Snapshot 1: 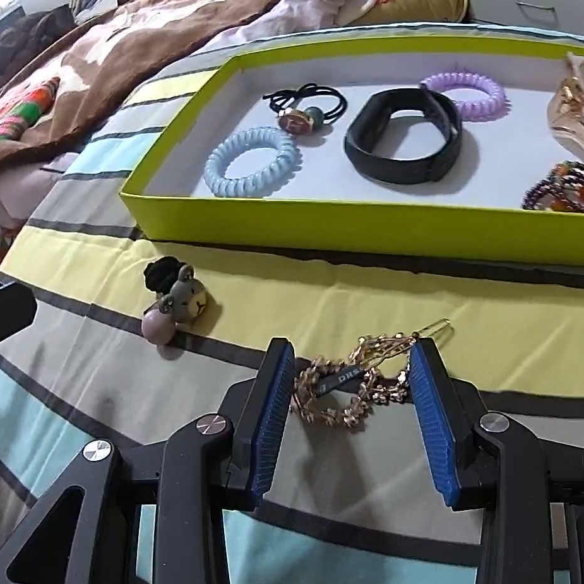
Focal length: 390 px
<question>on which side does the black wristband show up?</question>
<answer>right</answer>
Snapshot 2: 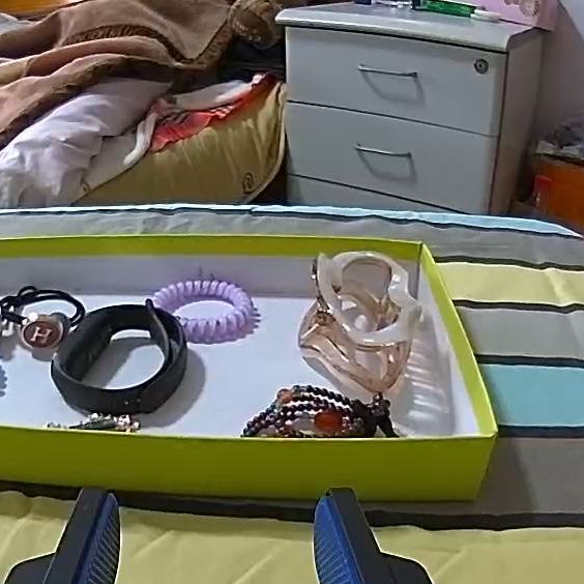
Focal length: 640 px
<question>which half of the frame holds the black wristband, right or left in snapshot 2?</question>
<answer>left</answer>
